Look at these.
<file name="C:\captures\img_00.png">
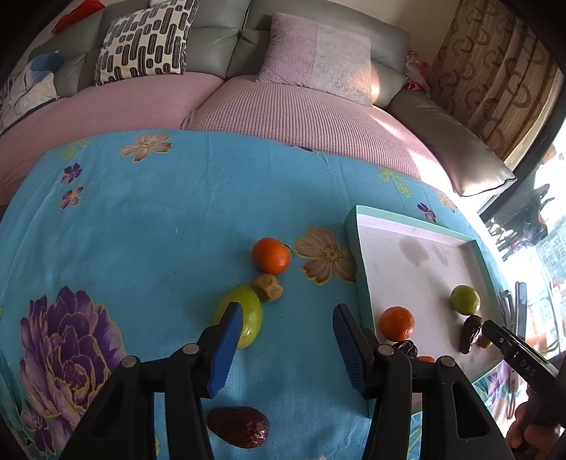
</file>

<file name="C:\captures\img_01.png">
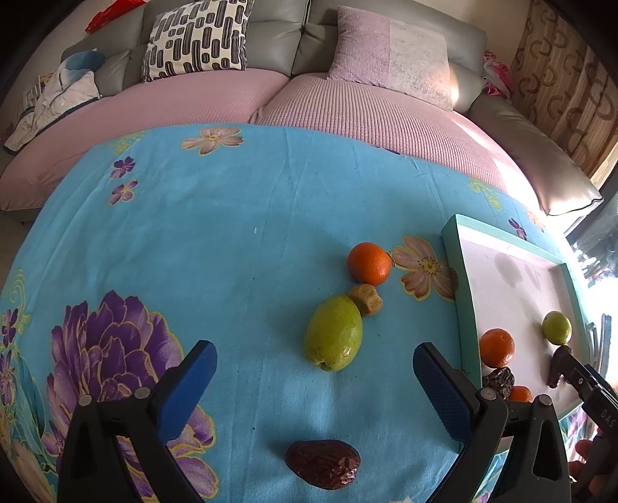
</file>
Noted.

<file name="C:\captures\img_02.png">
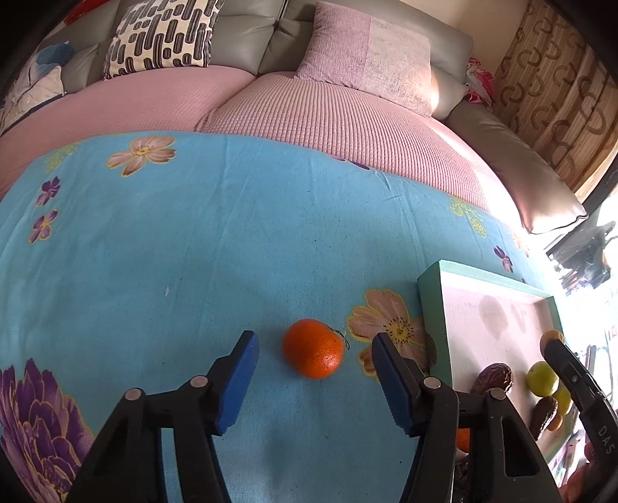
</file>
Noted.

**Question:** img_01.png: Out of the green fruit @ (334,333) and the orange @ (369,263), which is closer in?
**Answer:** The green fruit

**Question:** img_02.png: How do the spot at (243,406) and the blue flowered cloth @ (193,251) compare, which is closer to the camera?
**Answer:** The spot at (243,406)

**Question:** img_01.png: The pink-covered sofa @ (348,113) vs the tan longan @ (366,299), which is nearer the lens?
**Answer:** The tan longan

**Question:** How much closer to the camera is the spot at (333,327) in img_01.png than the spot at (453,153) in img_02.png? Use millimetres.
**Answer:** 276 mm

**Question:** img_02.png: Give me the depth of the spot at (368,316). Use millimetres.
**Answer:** 163 mm

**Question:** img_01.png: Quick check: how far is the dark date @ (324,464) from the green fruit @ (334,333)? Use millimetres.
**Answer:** 79 mm

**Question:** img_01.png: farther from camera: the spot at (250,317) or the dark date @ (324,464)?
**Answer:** The spot at (250,317)

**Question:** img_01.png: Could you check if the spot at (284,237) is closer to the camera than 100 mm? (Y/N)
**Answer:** N

